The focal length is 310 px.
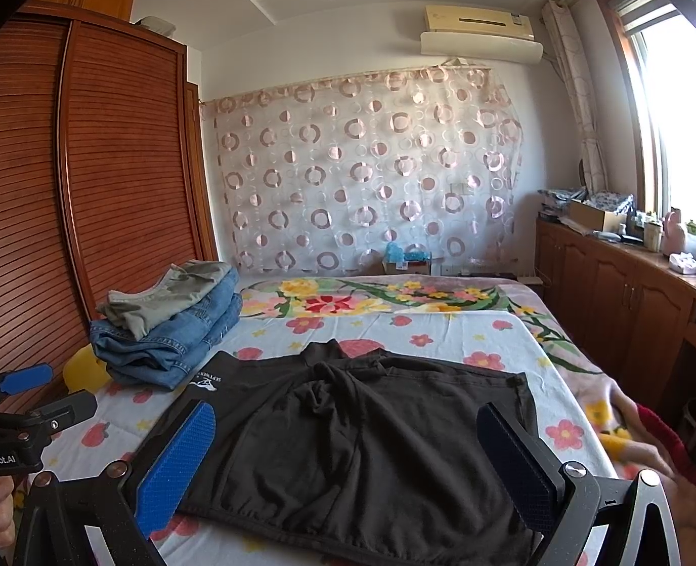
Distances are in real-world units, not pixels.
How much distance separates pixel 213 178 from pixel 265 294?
131.5cm

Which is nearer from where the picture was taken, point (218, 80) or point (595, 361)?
point (595, 361)

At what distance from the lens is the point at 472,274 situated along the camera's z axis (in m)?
2.11

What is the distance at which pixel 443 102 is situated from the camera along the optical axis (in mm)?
1841

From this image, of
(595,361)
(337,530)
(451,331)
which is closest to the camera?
(337,530)

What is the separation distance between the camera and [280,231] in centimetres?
232.2

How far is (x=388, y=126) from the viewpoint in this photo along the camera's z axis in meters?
1.97

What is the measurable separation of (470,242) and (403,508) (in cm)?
214.2

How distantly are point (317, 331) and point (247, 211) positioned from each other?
6.431 feet

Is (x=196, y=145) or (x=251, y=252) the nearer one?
(x=196, y=145)

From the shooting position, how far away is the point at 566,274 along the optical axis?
1.60 metres

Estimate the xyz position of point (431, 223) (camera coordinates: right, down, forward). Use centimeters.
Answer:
(56.6, -41.1, 212.9)

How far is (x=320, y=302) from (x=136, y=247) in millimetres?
804

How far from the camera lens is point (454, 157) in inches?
77.07

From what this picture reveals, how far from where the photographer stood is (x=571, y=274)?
155.2 cm

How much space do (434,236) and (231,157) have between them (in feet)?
5.19

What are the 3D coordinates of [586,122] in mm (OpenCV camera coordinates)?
(1489, -1062, 1421)

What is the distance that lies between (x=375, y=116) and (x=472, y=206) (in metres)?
0.88

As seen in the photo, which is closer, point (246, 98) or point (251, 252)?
point (246, 98)

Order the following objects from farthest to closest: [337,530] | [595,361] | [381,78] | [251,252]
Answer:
[251,252]
[381,78]
[595,361]
[337,530]

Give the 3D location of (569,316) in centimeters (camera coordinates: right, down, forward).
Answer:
(131.5, 16.4, 158.2)

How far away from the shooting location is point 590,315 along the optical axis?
4.459 ft

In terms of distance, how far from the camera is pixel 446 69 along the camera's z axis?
1.75m
